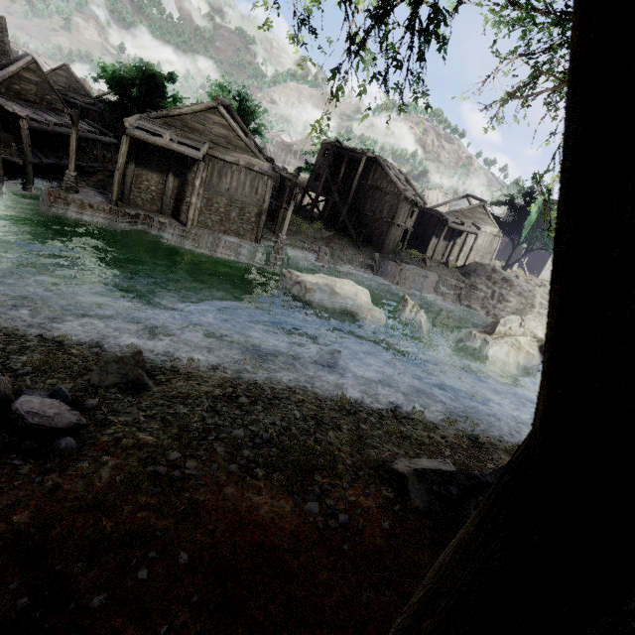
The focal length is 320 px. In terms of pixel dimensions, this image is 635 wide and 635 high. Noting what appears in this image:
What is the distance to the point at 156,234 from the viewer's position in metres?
22.0

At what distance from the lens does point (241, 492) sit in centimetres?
438

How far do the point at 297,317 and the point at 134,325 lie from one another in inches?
313

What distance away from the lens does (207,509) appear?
3.97m

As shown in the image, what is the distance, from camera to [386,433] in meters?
7.57

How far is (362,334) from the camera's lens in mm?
17250

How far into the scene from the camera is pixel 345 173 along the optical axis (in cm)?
3809

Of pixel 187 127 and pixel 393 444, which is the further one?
pixel 187 127

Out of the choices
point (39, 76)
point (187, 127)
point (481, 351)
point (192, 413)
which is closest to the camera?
point (192, 413)

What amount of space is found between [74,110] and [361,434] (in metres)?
24.6

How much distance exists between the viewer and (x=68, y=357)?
708cm

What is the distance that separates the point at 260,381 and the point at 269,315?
7373 mm

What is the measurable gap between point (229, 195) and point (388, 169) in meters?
19.1

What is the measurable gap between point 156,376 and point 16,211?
1948 centimetres

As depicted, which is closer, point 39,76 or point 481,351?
point 481,351

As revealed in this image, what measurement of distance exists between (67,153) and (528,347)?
38.8 metres

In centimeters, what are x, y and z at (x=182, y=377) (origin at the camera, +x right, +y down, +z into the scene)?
(-324, 144, 761)

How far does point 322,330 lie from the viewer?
15922mm

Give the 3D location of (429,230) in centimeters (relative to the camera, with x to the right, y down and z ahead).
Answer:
(1460, -1136, 4153)

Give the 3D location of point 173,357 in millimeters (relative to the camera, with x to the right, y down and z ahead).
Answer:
(-3868, 1077, 8508)

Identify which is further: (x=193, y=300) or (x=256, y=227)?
(x=256, y=227)

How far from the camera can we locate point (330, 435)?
675 centimetres

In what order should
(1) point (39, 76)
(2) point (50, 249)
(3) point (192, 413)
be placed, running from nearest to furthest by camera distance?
(3) point (192, 413) → (2) point (50, 249) → (1) point (39, 76)
